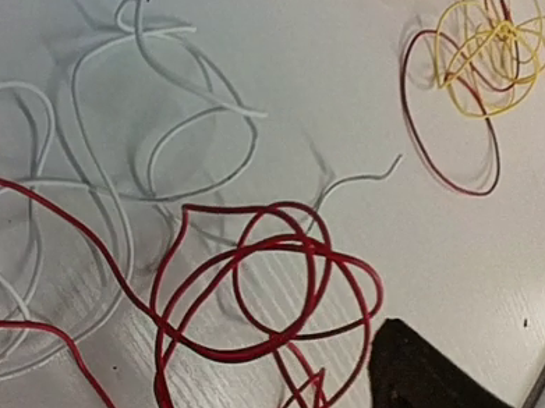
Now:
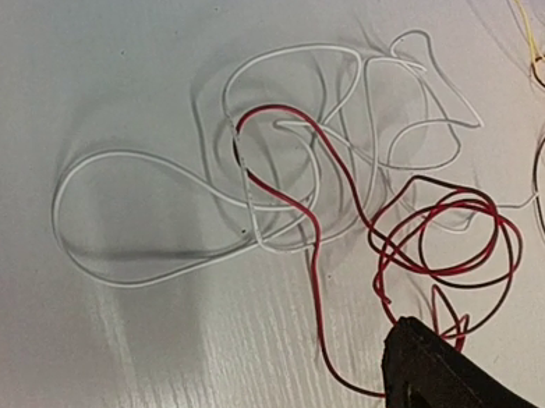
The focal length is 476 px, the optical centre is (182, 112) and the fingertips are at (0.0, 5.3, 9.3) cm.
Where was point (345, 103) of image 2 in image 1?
[69, 130]
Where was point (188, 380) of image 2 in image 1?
out of view
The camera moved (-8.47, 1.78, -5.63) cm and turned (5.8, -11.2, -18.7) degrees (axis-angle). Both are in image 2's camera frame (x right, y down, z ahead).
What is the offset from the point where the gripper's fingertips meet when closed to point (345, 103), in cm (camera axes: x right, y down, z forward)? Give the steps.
In image 1: (69, 130)
Lens distortion: small
Corrected for the turn = (69, 130) rotated by (-5.8, 11.2, 18.7) degrees = (155, 155)
Disparity in x = 155 - 345 = -190 px
Pixels from centre = 155 - 182 = -27 px
Depth = (focal length * move right - pixels from centre * move ahead) / disparity = (476 * (-8.47) - (-27) * (-5.63)) / (-190) = (-4031.72 - 152.01) / (-190) = -4183.73 / (-190) = 22.0 cm
Right of the camera ≈ 7.8 cm
Down from the camera ≈ -0.4 cm
Offset = (right, down, depth) - fingertips = (7.8, -0.4, 22.0) - (0.0, 5.3, 9.3) = (7.8, -5.7, 12.7) cm
Between the fingers? no
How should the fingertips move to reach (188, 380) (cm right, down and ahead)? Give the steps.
In image 1: out of view, so can't triangulate
Depth by eye ≈ 15.9 cm
Right of the camera ≈ 0.2 cm
Down from the camera ≈ 10.1 cm
Offset = (right, down, depth) - fingertips = (0.2, 10.1, 15.9) - (0.0, 5.3, 9.3) = (0.2, 4.8, 6.6) cm
Between the fingers? no
